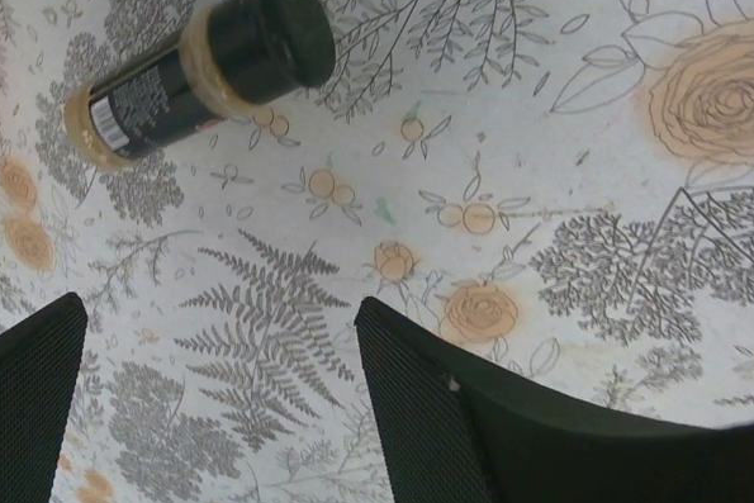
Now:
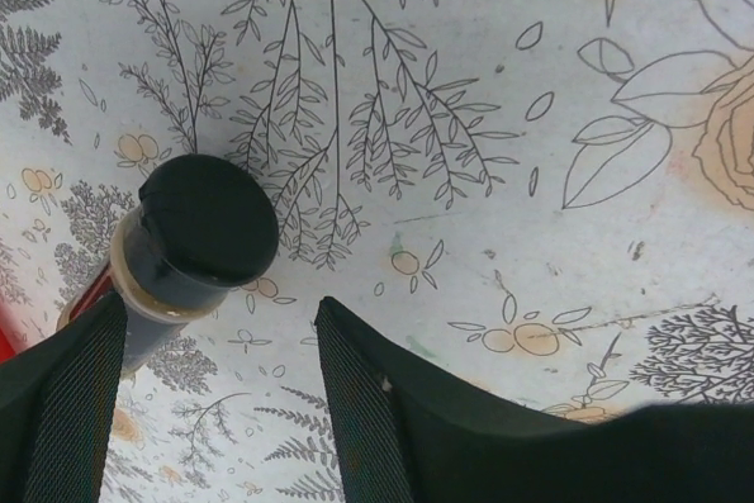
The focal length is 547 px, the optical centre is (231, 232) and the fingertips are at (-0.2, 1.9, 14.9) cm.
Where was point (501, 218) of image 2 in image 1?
[503, 108]
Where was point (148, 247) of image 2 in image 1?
[241, 23]
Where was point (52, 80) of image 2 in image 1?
out of view
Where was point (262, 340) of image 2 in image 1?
[246, 178]
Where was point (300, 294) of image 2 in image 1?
[307, 139]
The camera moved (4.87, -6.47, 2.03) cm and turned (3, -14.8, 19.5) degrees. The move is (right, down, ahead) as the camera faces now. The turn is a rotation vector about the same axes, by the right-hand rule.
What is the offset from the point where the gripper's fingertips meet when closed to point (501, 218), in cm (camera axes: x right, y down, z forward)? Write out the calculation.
Match in image 1: (503, 108)
Lens distortion: small
With the camera's turn undone = (503, 108) rotated by (-3, 14.8, -19.5) degrees = (634, -4)
Parallax in y = -4 - 218 = -222 px
Pixels from centre = -4 - 232 = -236 px
Depth = (focal length * move down - pixels from centre * move ahead) / parallax = (547 * (-6.47) - (-236) * 2.03) / (-222) = (-3539.09 - (-479.08)) / (-222) = -3060.01 / (-222) = 13.8 cm
Right of the camera = (x - centre x) * depth / focal length = (501 - 231) * 13.8 / 547 = 6.8 cm
Down from the camera = (y - centre y) * depth / focal length = (218 - 232) * 13.8 / 547 = -0.4 cm
Offset = (right, down, depth) - fingertips = (6.8, -0.4, 13.8) - (-0.2, 1.9, 14.9) = (7.0, -2.3, -1.1) cm
Would the fingertips close on that exact spot? no
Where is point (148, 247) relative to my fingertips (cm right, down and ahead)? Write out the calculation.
Match in image 1: (241, 23)
Lens distortion: small
With the camera's turn undone = (241, 23) rotated by (-3, 14.8, -19.5) degrees = (315, 35)
Parallax in y = 35 - 247 = -212 px
Pixels from centre = 35 - 232 = -197 px
Depth = (focal length * move down - pixels from centre * move ahead) / parallax = (547 * (-6.47) - (-197) * 2.03) / (-212) = (-3539.09 - (-399.91)) / (-212) = -3139.18 / (-212) = 14.8 cm
Right of the camera = (x - centre x) * depth / focal length = (148 - 231) * 14.8 / 547 = -2.2 cm
Down from the camera = (y - centre y) * depth / focal length = (247 - 232) * 14.8 / 547 = 0.4 cm
Offset = (right, down, depth) - fingertips = (-2.2, 0.4, 14.8) - (-0.2, 1.9, 14.9) = (-2.0, -1.5, -0.1) cm
Would the fingertips close on that exact spot? maybe
